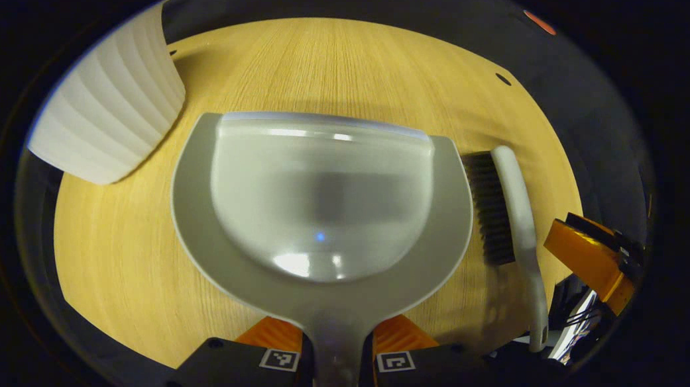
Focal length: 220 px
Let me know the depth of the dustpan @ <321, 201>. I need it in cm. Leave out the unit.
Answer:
15.8
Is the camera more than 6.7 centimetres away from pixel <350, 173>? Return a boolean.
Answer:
true
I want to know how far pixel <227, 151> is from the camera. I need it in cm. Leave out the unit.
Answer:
15.0
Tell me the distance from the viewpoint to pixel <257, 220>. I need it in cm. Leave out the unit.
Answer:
14.4
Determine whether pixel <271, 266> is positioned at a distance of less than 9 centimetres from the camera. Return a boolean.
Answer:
false
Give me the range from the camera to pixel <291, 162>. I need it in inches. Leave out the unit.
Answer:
6.3
